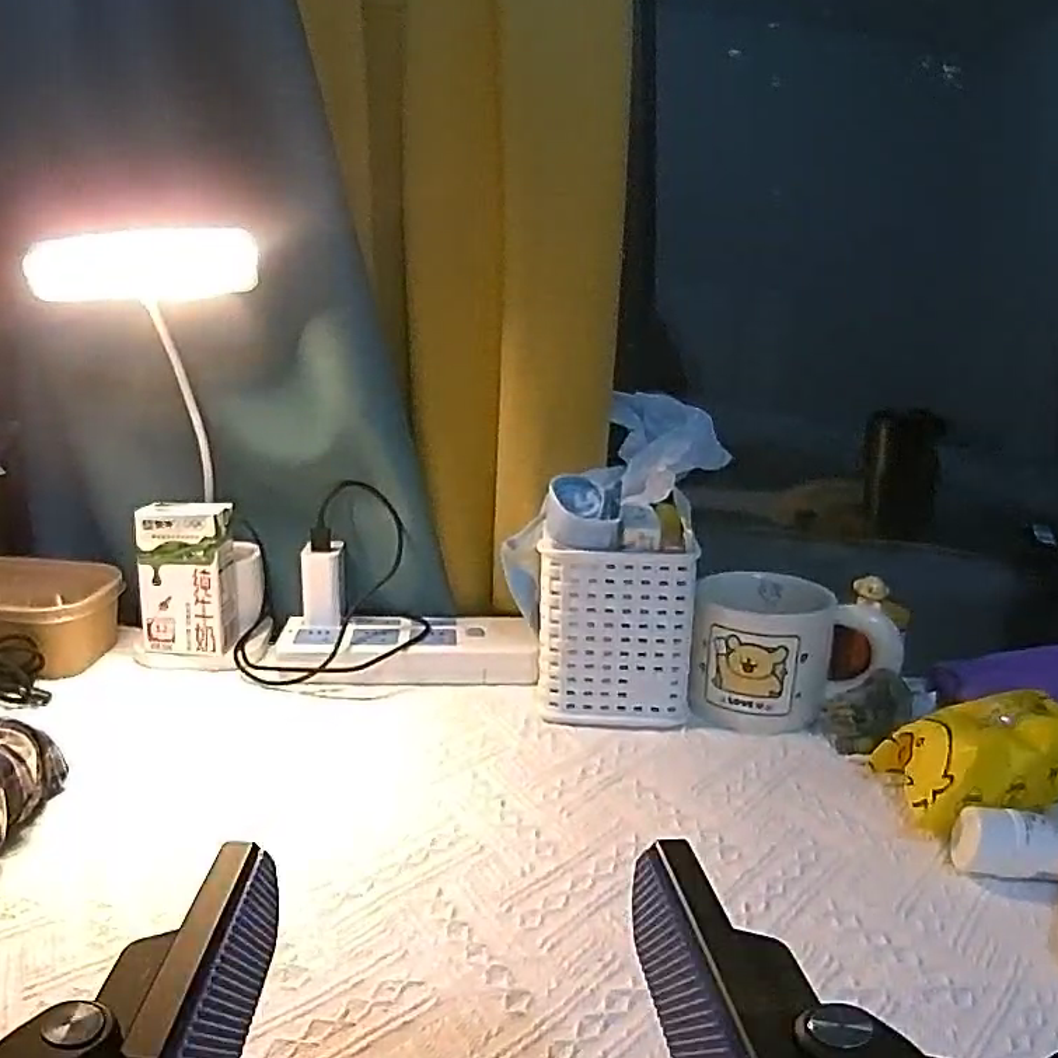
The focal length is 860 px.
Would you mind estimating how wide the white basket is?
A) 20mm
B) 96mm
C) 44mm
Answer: B
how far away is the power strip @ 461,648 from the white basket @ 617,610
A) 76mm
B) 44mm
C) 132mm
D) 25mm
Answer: C
